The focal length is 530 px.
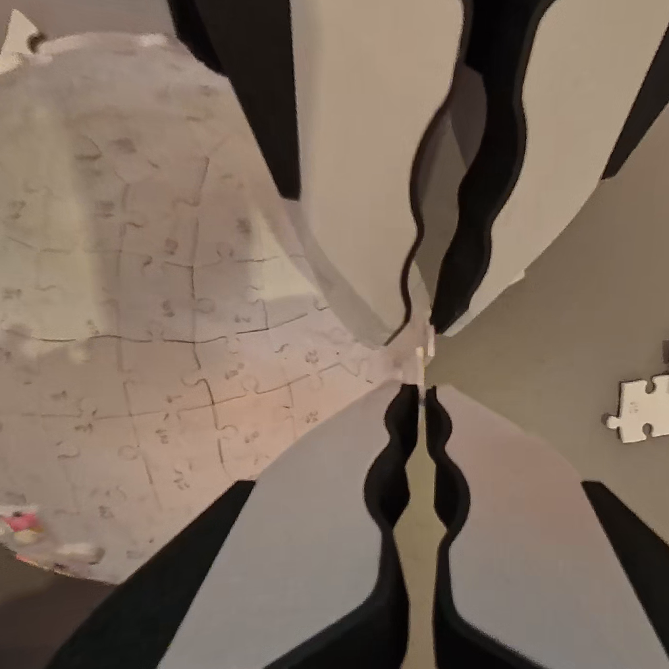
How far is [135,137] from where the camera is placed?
162 millimetres

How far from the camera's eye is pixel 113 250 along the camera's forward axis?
181 mm

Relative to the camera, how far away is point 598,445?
0.22m

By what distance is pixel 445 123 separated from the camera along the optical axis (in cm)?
22.1

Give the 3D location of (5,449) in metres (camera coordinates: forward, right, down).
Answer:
(0.139, -0.076, 0.030)

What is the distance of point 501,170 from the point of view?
11.3 cm

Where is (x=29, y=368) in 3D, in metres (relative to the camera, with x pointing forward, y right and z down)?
(0.159, -0.079, 0.012)

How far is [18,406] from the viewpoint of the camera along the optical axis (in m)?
0.15

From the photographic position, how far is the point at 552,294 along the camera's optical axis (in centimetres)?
21.9

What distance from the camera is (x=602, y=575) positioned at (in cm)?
6.6

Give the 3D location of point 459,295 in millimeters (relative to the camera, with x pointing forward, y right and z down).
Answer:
(132, 33, -9)

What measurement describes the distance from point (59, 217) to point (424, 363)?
105 millimetres

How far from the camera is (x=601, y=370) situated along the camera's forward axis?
0.22m
